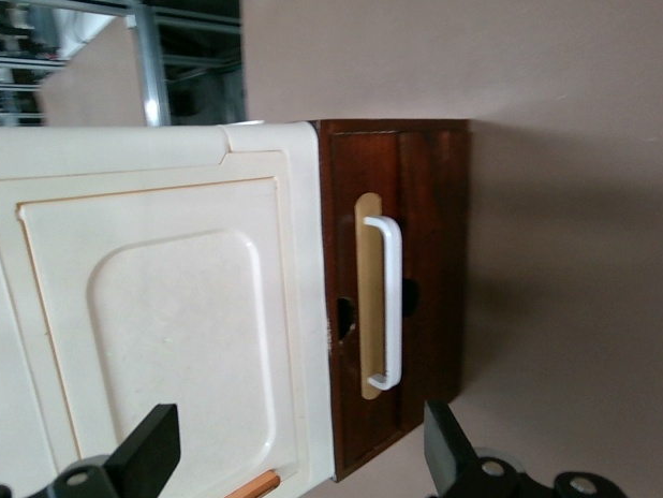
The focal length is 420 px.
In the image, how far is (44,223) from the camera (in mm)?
220

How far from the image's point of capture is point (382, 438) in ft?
1.49

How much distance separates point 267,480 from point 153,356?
15.5 centimetres

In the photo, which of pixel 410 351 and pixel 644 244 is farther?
pixel 410 351

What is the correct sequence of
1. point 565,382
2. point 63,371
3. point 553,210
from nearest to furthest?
point 63,371 → point 553,210 → point 565,382

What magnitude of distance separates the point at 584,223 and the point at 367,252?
0.20 metres

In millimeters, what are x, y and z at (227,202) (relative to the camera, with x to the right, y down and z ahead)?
(-71, -32, 287)

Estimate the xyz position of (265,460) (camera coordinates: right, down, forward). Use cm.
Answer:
(-5.6, 18.1, 35.2)

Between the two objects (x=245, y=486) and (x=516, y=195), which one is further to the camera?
(x=516, y=195)

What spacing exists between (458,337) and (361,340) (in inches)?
6.52

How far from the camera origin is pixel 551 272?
1.340ft

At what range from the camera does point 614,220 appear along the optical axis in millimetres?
358

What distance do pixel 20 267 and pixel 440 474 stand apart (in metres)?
0.23

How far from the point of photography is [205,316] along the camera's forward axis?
0.29 m

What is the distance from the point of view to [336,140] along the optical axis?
335 millimetres

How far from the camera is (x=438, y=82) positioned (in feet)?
1.51

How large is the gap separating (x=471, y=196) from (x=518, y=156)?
68 millimetres

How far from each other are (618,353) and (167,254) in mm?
395

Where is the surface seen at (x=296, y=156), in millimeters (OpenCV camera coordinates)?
(-26, -70, 316)

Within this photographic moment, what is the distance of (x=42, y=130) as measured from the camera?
21.8cm

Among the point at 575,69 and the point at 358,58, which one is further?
the point at 358,58

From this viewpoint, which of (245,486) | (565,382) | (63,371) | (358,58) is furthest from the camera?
(358,58)

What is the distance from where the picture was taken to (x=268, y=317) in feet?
1.08
